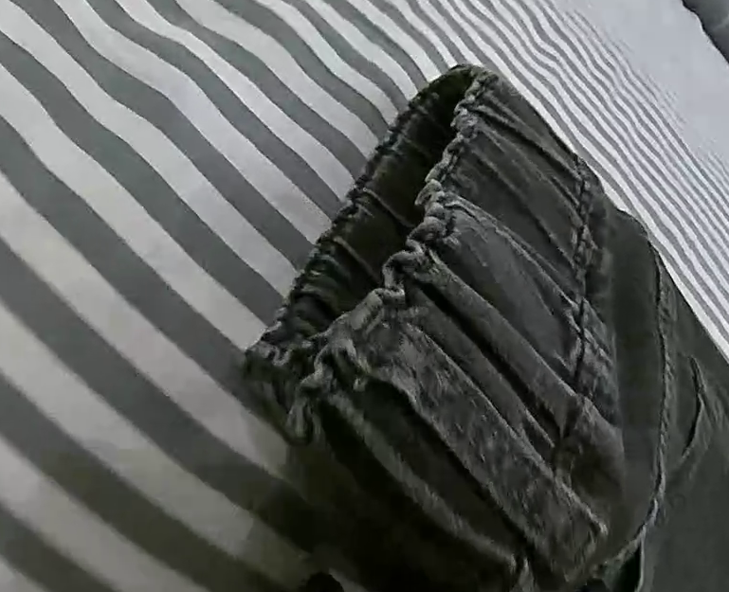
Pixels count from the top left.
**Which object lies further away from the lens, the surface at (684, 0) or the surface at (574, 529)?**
the surface at (684, 0)

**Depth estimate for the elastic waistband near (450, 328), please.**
9.3 centimeters

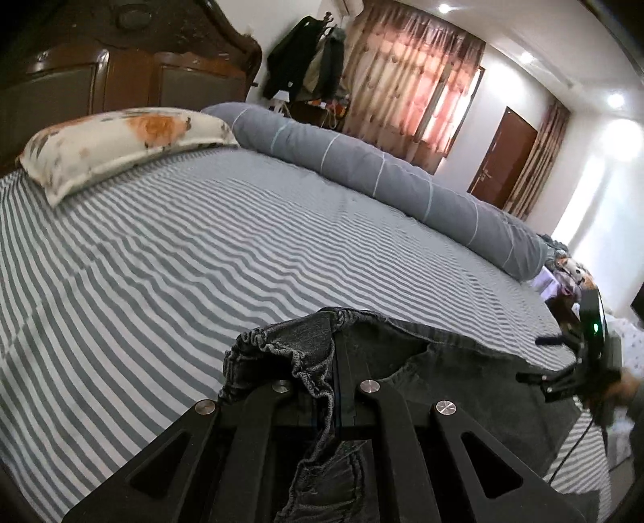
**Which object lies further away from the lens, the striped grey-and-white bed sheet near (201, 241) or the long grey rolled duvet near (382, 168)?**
the long grey rolled duvet

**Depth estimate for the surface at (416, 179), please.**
75.7 centimeters

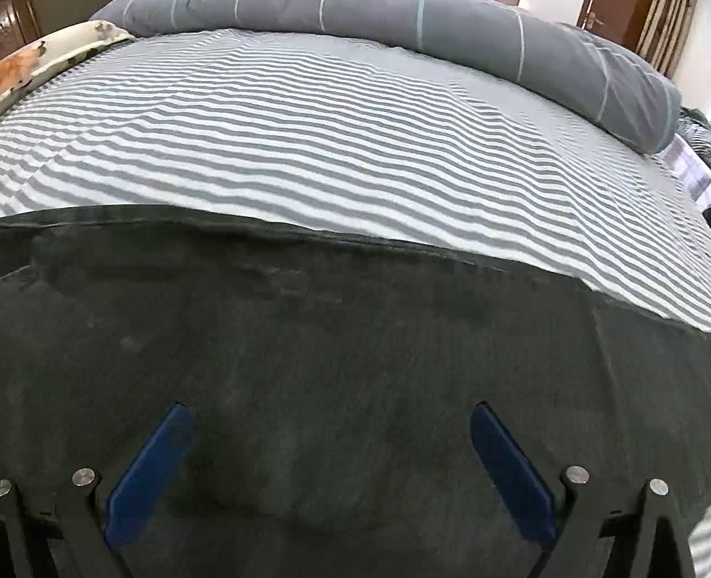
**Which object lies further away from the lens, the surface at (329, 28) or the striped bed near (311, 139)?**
the surface at (329, 28)

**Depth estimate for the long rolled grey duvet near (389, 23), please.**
49.7 centimeters

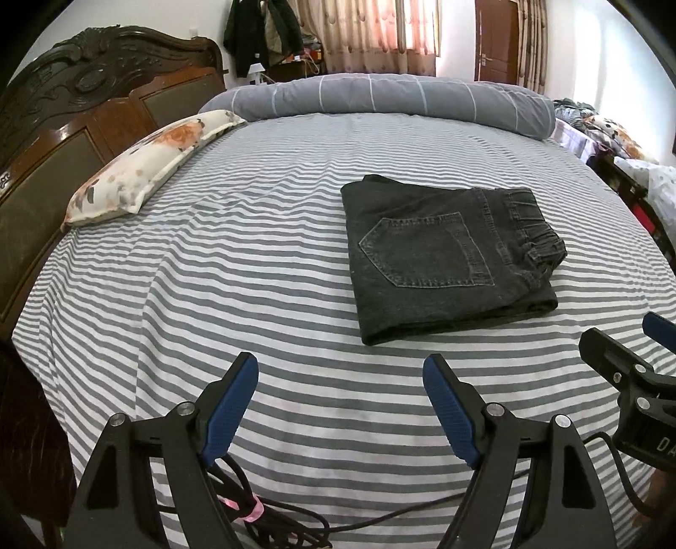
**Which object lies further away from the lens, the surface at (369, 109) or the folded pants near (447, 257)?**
the surface at (369, 109)

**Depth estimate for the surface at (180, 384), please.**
19.8 centimeters

